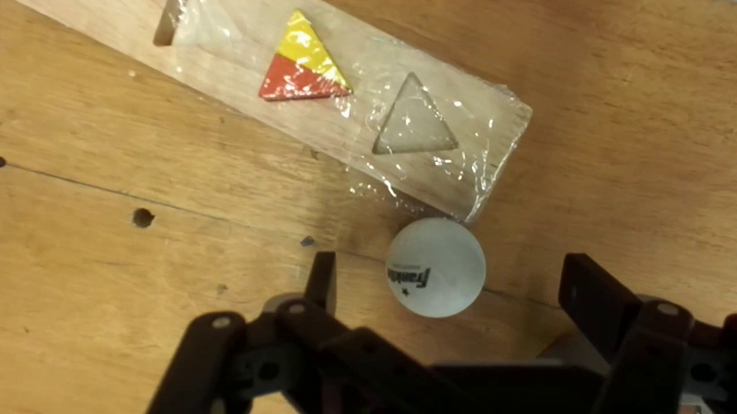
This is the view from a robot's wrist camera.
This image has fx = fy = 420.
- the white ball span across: 37 mm
